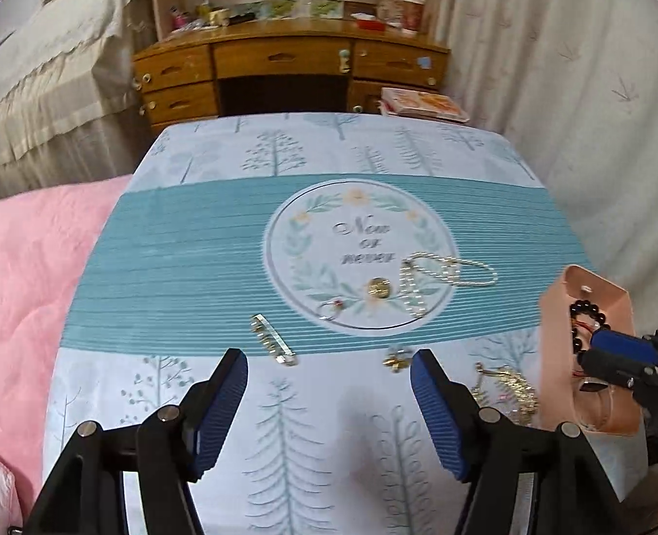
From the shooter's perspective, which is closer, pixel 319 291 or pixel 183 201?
pixel 319 291

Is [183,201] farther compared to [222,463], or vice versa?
[183,201]

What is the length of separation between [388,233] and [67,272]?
0.569 m

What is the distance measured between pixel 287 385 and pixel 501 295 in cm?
22.7

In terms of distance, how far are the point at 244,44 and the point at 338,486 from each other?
1164mm

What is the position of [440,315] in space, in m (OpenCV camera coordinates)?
(0.101, 0.043, 0.257)

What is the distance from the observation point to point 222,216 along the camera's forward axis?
31.8 centimetres

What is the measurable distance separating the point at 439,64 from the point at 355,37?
0.315 metres

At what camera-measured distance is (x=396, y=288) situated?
0.273 meters

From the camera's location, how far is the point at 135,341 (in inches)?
8.90

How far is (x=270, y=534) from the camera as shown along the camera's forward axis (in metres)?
0.145

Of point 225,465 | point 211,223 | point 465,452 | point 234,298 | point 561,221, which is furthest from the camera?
point 561,221

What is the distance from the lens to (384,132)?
0.449 metres

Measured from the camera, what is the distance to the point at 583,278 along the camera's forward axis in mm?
247

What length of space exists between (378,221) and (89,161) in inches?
54.09

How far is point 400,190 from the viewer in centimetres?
35.8

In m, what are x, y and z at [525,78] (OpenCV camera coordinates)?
(0.476, -0.463, 0.502)

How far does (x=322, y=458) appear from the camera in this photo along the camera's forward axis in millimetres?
184

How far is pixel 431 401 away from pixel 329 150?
380 millimetres

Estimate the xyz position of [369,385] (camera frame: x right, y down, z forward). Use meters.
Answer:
(0.032, 0.091, 0.219)

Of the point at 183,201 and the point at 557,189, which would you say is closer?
the point at 183,201

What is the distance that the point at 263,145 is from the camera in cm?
40.7

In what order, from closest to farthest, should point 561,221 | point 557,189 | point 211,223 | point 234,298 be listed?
point 234,298, point 211,223, point 561,221, point 557,189
